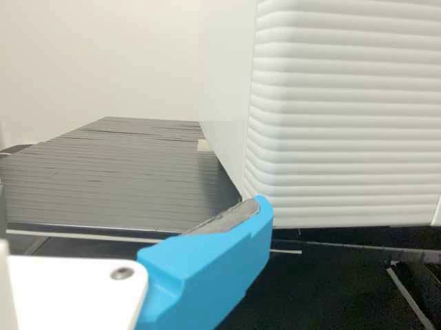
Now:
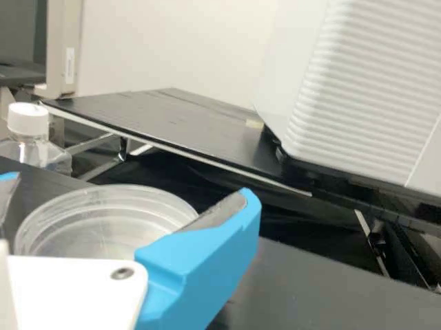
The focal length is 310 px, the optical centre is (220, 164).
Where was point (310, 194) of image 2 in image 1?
[300, 252]
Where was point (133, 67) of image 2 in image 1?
[54, 105]
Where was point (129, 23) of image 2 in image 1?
[35, 56]
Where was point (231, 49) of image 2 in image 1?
[160, 60]
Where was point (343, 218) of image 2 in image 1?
hidden
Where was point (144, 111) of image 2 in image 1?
[59, 173]
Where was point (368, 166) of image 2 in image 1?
[379, 214]
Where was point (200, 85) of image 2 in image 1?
[136, 107]
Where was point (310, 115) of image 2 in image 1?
[277, 166]
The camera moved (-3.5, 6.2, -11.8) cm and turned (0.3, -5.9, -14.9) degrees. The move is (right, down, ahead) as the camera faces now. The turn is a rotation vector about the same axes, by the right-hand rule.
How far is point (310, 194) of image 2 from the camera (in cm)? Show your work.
Same point in image 1: (300, 252)
Lens distortion: small
Without the rotation = (300, 252) rotated by (-0.3, 5.9, 14.9) degrees = (308, 279)
Parallax in y = 279 − 194 = 85 px
Pixels from centre = 279 − 164 = 115 px
Depth = (focal length × move down − pixels from centre × move ahead) / parallax = (310 × 6.2 − 115 × (-11.8)) / 85 = (1922 − (-1357)) / 85 = 3279 / 85 = 38.6 cm
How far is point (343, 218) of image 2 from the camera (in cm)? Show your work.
Same point in image 1: hidden, so can't triangulate
Depth ≈ 74.9 cm
